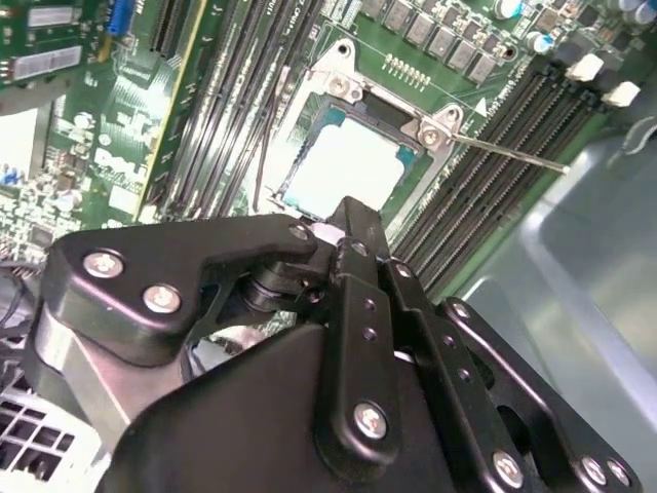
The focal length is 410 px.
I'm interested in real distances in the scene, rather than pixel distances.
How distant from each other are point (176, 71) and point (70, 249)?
13.7 cm

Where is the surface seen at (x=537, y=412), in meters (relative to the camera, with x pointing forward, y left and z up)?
(0.094, -0.049, -0.039)

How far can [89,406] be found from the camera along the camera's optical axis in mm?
65

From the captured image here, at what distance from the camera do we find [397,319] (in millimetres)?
108

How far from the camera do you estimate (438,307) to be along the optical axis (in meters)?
0.119

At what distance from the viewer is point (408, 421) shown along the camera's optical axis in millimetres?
75

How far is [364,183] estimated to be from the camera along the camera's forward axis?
19.4cm

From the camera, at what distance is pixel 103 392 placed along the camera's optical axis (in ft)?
0.200

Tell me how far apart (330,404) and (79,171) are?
0.197 meters

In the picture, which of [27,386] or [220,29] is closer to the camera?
[220,29]

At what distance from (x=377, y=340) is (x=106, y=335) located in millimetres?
49

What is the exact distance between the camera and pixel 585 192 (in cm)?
18.5

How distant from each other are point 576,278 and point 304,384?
0.147 meters

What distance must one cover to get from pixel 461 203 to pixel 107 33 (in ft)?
0.567

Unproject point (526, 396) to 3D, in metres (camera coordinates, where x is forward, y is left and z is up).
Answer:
(0.098, -0.048, -0.037)

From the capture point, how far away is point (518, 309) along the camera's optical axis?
18.8cm

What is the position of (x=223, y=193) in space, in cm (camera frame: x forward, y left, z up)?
(20.6, 5.2, 2.6)

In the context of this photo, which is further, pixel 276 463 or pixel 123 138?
pixel 123 138

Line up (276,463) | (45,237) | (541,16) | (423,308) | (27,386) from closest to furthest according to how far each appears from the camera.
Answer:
1. (276,463)
2. (423,308)
3. (541,16)
4. (45,237)
5. (27,386)

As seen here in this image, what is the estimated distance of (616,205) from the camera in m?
0.167

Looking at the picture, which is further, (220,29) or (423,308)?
(220,29)

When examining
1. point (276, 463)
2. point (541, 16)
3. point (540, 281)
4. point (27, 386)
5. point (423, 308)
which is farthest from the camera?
point (27, 386)

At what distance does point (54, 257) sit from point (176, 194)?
0.144m
